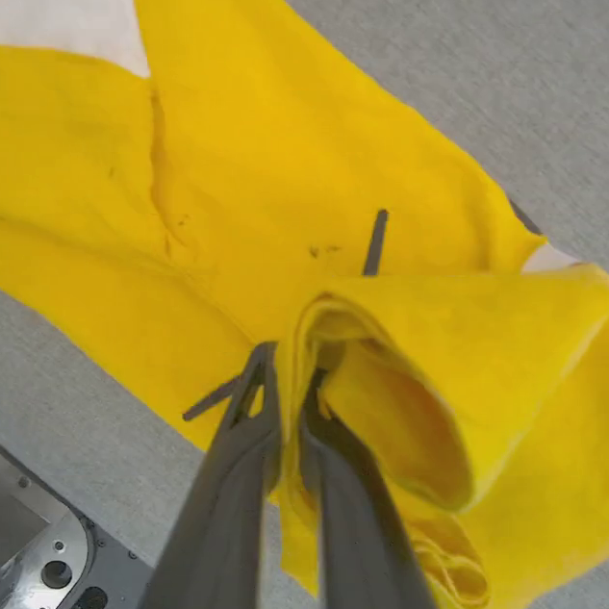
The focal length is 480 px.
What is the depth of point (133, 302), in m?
0.176
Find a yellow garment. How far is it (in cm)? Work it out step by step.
Location: (182, 187)
Edge pixels: (152, 408), (410, 109)
Apparent size = sqrt((410 - 152)^2 + (408 - 109)^2) = 395 px
Real size: about 14.1 cm
Depth = focal length * real size / apparent size = 480 * 14.1 / 395 = 17.1 cm
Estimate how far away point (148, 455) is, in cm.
19.3
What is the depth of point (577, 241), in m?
0.168
